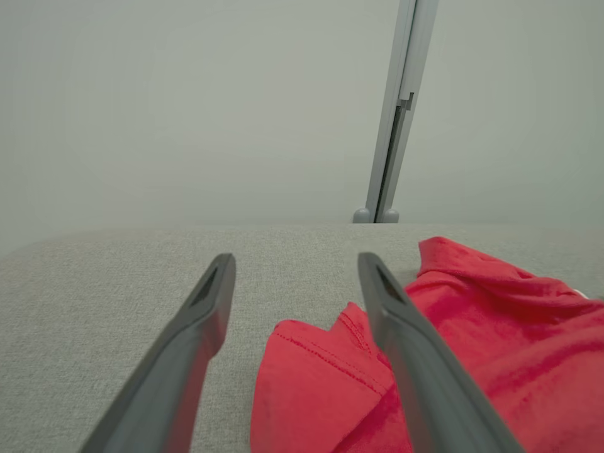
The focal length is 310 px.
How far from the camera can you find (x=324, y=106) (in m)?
0.65

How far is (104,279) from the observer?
0.985 feet

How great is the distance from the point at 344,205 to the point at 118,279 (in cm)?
55.9

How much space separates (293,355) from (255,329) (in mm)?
69

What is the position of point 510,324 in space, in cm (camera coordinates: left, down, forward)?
(-16.3, 7.7, 23.4)

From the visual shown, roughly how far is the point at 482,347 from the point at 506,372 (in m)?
0.04

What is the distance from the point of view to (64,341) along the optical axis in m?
0.23

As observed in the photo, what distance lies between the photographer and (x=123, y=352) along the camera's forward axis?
0.724ft

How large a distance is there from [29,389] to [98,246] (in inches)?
7.86

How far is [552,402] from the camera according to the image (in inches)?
6.32

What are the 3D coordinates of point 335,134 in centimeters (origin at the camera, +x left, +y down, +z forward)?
(-7.2, -19.9, 68.1)

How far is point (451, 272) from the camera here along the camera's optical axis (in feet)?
0.78

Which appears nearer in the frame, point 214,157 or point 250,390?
point 250,390

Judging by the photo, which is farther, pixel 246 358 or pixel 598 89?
pixel 598 89

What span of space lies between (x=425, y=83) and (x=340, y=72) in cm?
17.8

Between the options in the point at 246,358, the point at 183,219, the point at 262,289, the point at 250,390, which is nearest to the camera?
the point at 250,390

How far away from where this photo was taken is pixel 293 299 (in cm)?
27.4

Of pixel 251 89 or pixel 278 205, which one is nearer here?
pixel 251 89

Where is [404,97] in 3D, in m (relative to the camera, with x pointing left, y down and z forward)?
(-0.214, -0.269, 0.654)

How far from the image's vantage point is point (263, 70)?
2.000 ft

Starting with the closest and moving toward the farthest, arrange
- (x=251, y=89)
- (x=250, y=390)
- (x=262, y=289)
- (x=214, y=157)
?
(x=250, y=390), (x=262, y=289), (x=251, y=89), (x=214, y=157)

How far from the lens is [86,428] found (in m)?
0.17

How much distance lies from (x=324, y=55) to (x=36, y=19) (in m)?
0.52
